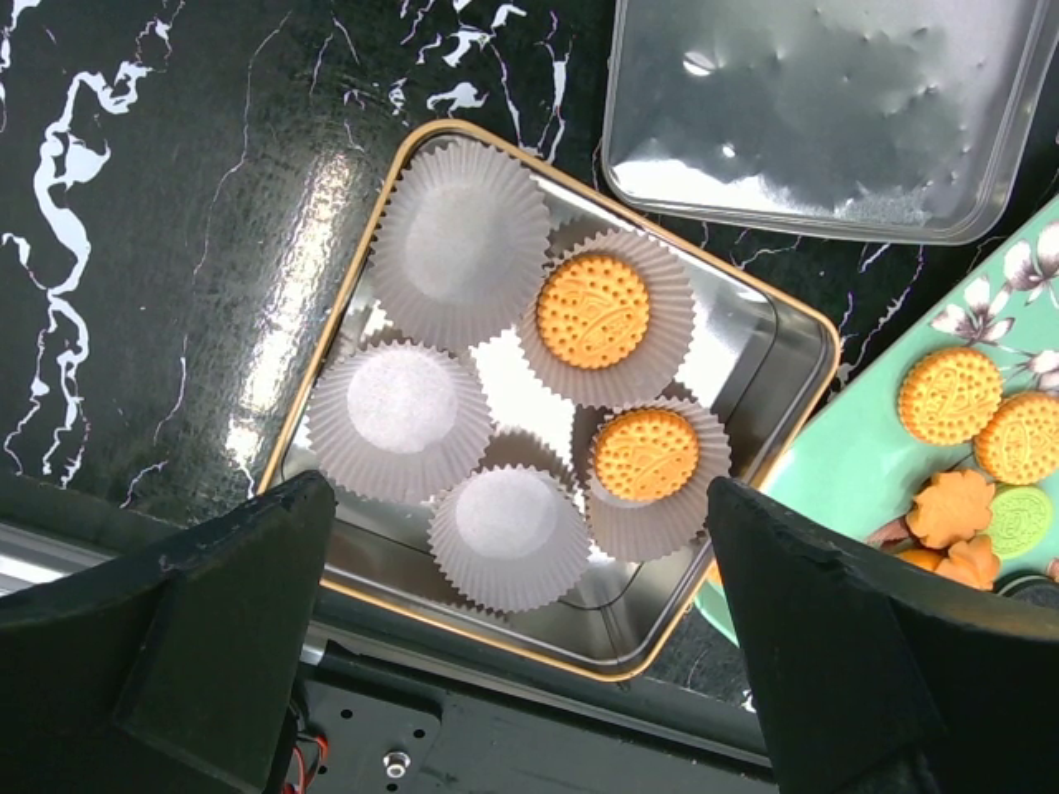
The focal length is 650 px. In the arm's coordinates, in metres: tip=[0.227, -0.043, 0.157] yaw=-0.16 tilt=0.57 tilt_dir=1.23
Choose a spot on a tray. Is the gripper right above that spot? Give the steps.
Tray: pixel (763, 359)
Spot straight below the gripper: (490, 347)
Offset right in the image ≈ 0.128 m
Offset up in the image ≈ -0.006 m
Image right, in the arm's axes = (cos(yaw), sin(yaw)) = (cos(-0.16), sin(-0.16)) = (0.987, -0.159)
Image up, in the arm's axes = (-sin(yaw), cos(yaw)) = (0.159, 0.987)
Move = offset right × image right + offset up × image up = 0.128 × (0.987, -0.159) + (-0.006) × (0.159, 0.987) = (0.125, -0.026) m
Target = tip + move = (0.227, -0.043) + (0.125, -0.026) = (0.352, -0.069) m
Distance to move = √(0.125² + (-0.026)²) = 0.128 m
Lined up (within 0.02 m)? 0.128 ≥ 0.02, so no
